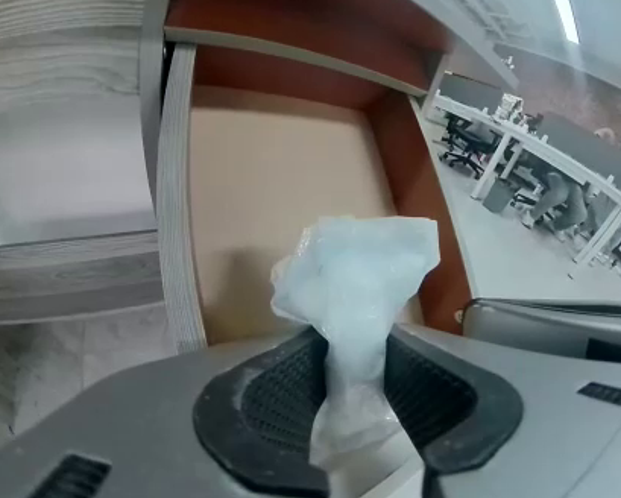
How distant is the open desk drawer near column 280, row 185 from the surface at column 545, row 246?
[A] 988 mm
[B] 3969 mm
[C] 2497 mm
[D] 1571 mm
[C] 2497 mm
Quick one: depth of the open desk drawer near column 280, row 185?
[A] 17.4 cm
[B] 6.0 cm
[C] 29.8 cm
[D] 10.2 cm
[A] 17.4 cm
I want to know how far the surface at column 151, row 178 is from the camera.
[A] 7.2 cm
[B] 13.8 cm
[B] 13.8 cm
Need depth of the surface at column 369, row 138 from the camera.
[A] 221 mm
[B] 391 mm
[A] 221 mm
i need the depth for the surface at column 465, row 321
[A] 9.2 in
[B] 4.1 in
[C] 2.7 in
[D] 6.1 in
[B] 4.1 in
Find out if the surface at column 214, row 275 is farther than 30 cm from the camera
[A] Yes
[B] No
[B] No
